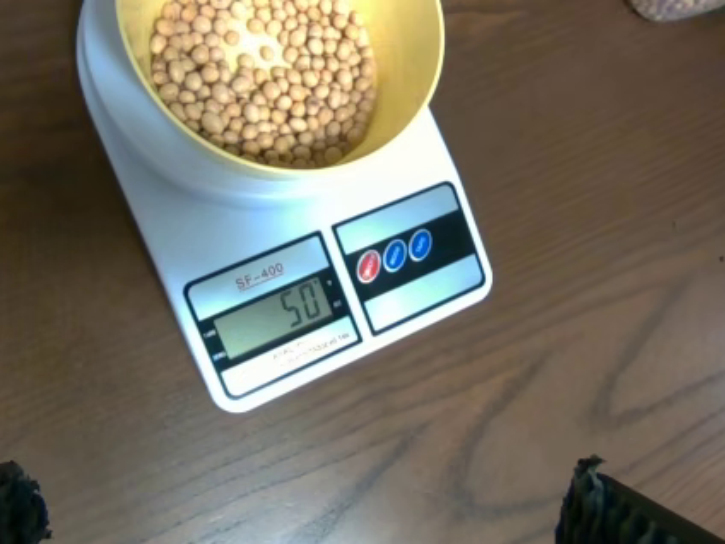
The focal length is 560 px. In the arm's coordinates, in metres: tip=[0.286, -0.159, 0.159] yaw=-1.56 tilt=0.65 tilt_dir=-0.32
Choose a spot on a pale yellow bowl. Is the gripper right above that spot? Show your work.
Pale yellow bowl: at (416, 53)
Spot straight below the gripper: (217, 434)
Offset right in the picture ~ 0.068 m
Offset up in the picture ~ 0.153 m
Picture right, in the arm's axes = (cos(yaw), sin(yaw)) = (cos(-1.56), sin(-1.56)) = (0.011, -1.000)
Picture up, in the arm's axes = (-sin(yaw), cos(yaw)) = (1.000, 0.011)
Move = offset right * picture right + offset up * picture up = 0.068 * (0.011, -1.000) + 0.153 * (1.000, 0.011) = (0.154, -0.066) m
Goal = tip + move = (0.286, -0.159) + (0.154, -0.066) = (0.440, -0.225) m
Distance to move = sqrt(0.154**2 + (-0.066)**2) = 0.168 m
Lined up (within 0.02 m)? 0.168 >= 0.02, so no
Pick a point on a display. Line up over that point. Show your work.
Display: at (288, 310)
Spot straight below the gripper: (217, 434)
Offset right in the picture ~ 0.029 m
Offset up in the picture ~ 0.056 m
Picture right, in the arm's axes = (cos(yaw), sin(yaw)) = (cos(-1.56), sin(-1.56)) = (0.011, -1.000)
Picture up, in the arm's axes = (-sin(yaw), cos(yaw)) = (1.000, 0.011)
Move = offset right * picture right + offset up * picture up = 0.029 * (0.011, -1.000) + 0.056 * (1.000, 0.011) = (0.056, -0.028) m
Goal = tip + move = (0.286, -0.159) + (0.056, -0.028) = (0.342, -0.187) m
Distance to move = sqrt(0.056**2 + (-0.028)**2) = 0.063 m
Already lined up (within 0.02 m)? 0.063 >= 0.02, so no
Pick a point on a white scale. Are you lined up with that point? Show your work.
White scale: at (313, 267)
Spot straight below the gripper: (217, 434)
Offset right in the picture ~ 0.040 m
Offset up in the picture ~ 0.076 m
Picture right, in the arm's axes = (cos(yaw), sin(yaw)) = (cos(-1.56), sin(-1.56)) = (0.011, -1.000)
Picture up, in the arm's axes = (-sin(yaw), cos(yaw)) = (1.000, 0.011)
Move = offset right * picture right + offset up * picture up = 0.040 * (0.011, -1.000) + 0.076 * (1.000, 0.011) = (0.076, -0.039) m
Goal = tip + move = (0.286, -0.159) + (0.076, -0.039) = (0.362, -0.198) m
Distance to move = sqrt(0.076**2 + (-0.039)**2) = 0.085 m
Lined up (within 0.02 m)? 0.085 >= 0.02, so no
